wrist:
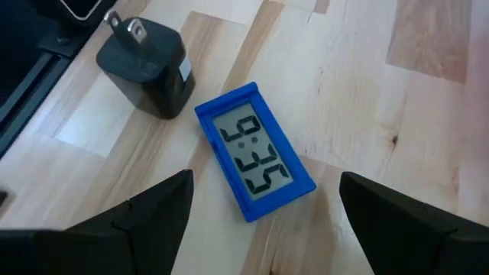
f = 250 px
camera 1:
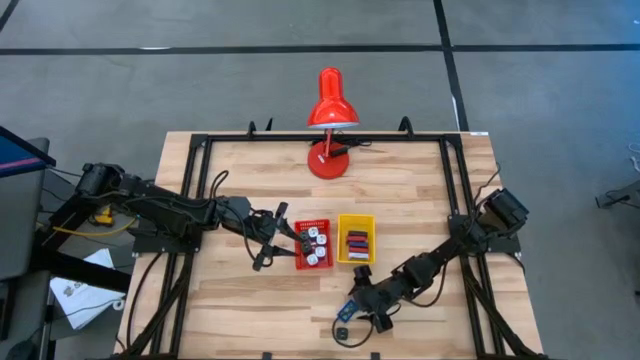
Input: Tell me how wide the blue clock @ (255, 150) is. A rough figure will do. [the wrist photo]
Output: 3 cm
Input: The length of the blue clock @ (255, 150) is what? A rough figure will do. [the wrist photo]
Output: 6 cm
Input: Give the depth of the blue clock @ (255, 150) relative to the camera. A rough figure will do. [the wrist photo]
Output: 12 cm
